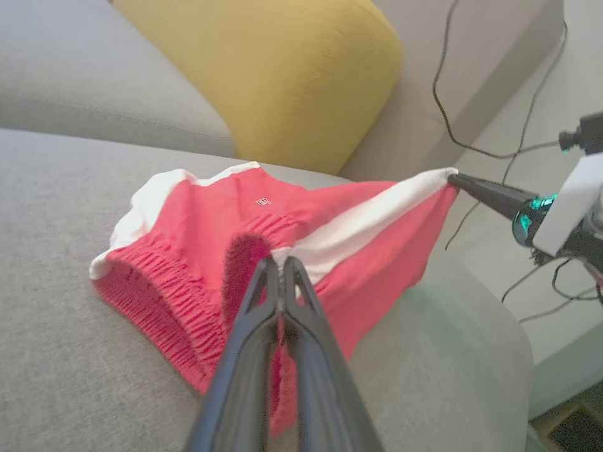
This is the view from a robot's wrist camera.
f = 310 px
Could you estimate how far the spot at pixel (71, 436) is from the camera?
A: 0.49 m B: 0.05 m C: 0.11 m D: 0.23 m
Answer: C
How far does the spot at pixel (122, 21) lie from the point of view of this shot?
A: 0.93 m B: 1.33 m
Answer: A
How much extra depth does the spot at pixel (342, 143) have over the spot at pixel (488, 318)?
A: 0.14 m B: 0.65 m C: 0.07 m D: 0.30 m
Answer: D
Depth reading at the spot at pixel (380, 360)?
A: 0.05 m B: 0.12 m C: 0.25 m D: 0.55 m
Answer: C
Please report the distance between the lens and the spot at pixel (454, 83).
A: 0.74 m B: 1.97 m C: 1.20 m D: 0.45 m
Answer: A
